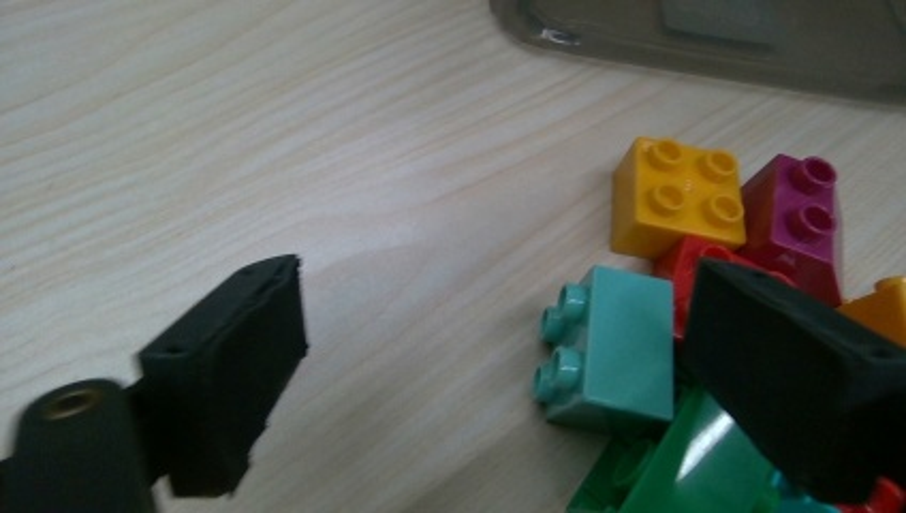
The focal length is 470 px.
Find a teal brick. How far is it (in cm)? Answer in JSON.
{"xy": [612, 347], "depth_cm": 10.2}
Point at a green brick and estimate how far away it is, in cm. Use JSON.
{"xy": [684, 458], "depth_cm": 9.2}
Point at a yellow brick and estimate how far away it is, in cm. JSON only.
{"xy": [676, 195], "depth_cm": 13.1}
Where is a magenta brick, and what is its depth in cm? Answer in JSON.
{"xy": [800, 219], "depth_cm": 11.7}
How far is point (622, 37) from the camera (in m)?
0.188
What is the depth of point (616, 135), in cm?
16.7
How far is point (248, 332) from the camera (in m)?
0.072
